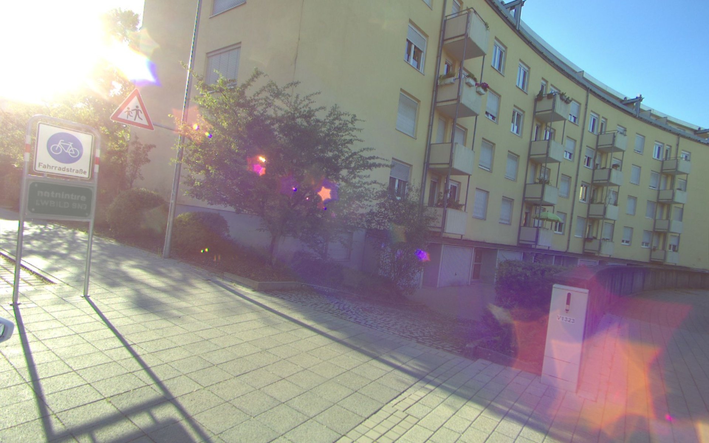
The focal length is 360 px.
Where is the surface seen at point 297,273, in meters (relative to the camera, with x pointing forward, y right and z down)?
(8.81, -1.41, 0.99)

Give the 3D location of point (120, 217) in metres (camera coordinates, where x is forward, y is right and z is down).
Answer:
(10.28, -6.64, -0.36)

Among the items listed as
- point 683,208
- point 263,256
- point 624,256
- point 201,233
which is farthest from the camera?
point 683,208

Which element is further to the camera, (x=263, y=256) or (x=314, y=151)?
(x=263, y=256)

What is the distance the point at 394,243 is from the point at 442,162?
22.9 feet

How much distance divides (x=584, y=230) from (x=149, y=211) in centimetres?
3172

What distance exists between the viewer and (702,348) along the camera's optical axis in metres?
6.10

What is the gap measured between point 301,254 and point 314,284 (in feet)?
6.08

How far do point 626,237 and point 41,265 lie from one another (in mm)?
41015

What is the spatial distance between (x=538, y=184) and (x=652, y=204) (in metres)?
20.4

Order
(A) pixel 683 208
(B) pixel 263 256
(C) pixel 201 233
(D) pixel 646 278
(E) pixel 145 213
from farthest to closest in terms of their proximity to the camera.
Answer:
(A) pixel 683 208, (D) pixel 646 278, (E) pixel 145 213, (B) pixel 263 256, (C) pixel 201 233

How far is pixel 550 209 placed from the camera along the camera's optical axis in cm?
2680

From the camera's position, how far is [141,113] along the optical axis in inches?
295

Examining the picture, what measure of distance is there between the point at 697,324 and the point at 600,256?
87.1ft

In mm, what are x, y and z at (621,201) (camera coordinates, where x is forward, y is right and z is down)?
(32657, 23764, -2576)

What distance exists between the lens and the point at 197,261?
835cm

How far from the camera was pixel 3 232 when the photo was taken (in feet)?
32.9

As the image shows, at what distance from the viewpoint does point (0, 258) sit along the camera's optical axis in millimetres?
7011

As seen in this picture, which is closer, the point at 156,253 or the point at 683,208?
the point at 156,253

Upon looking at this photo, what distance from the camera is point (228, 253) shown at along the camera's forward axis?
9.29 metres

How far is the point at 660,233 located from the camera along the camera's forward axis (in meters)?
35.8

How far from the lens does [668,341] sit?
621 cm
